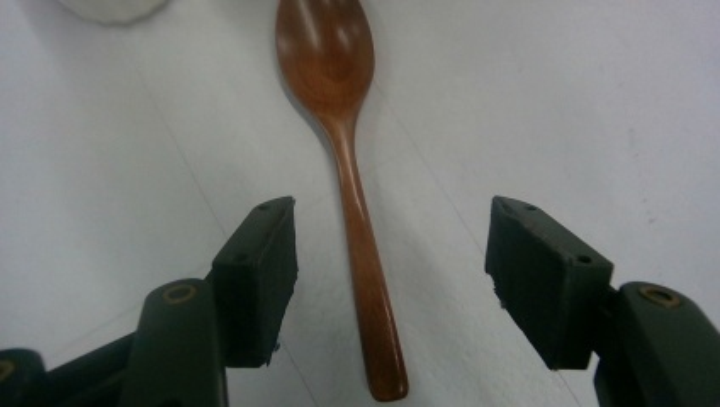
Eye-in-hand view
ok so the point at 573,295 and the point at 442,219, which one is further away from the camera in this shot -> the point at 442,219
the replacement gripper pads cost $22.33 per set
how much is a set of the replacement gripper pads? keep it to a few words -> $22.33 per set
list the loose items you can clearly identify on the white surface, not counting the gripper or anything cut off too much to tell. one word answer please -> spoon
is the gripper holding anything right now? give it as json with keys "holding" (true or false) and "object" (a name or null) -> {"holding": false, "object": null}
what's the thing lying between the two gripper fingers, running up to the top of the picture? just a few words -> a brown wooden spoon
For the wooden spoon at pixel 343,160 and the point at 564,256, whose distance to the camera is larger? -> the wooden spoon at pixel 343,160
